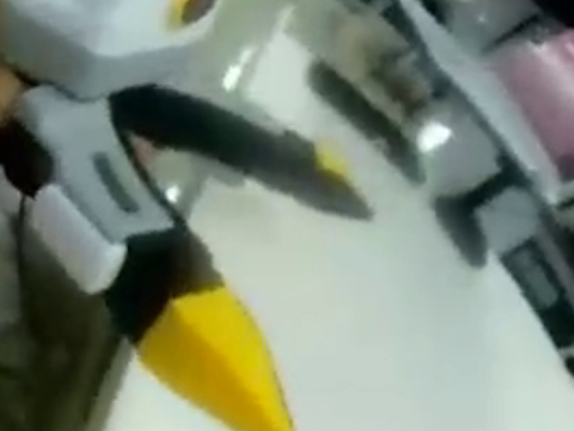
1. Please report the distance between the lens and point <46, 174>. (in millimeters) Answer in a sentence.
It's roughly 121 mm from the lens.
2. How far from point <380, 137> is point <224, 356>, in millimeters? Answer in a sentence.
It comes to 433 mm.
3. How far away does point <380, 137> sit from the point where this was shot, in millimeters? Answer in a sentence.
That's 508 mm.
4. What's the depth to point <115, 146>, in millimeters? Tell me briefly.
Estimated at 143 mm.
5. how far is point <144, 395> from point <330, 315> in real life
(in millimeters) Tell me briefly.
approx 140 mm
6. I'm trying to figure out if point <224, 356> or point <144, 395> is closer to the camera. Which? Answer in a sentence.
Point <224, 356> is the nearer one.
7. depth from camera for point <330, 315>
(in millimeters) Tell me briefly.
Close to 273 mm.
